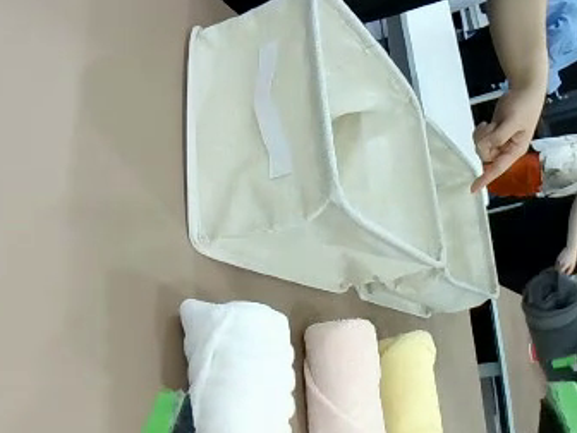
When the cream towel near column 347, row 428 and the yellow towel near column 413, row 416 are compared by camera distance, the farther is the yellow towel.
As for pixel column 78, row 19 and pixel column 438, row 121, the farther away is pixel column 438, row 121.
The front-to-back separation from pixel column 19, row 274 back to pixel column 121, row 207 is 0.091 m.
